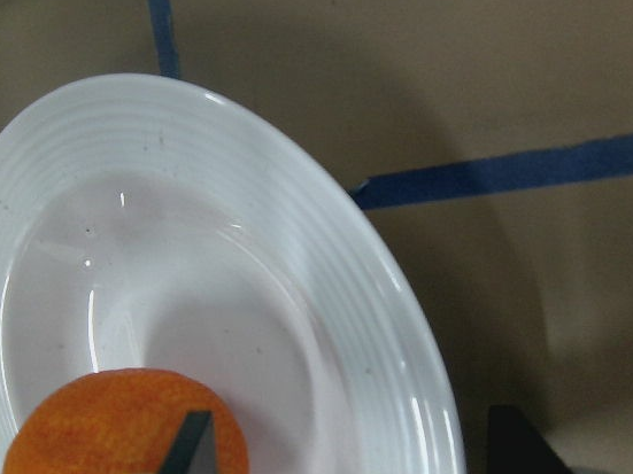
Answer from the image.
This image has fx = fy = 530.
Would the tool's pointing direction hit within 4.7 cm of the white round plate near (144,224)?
no

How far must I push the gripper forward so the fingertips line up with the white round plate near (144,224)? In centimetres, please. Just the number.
3.3

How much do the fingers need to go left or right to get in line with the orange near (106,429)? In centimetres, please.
7.1 left

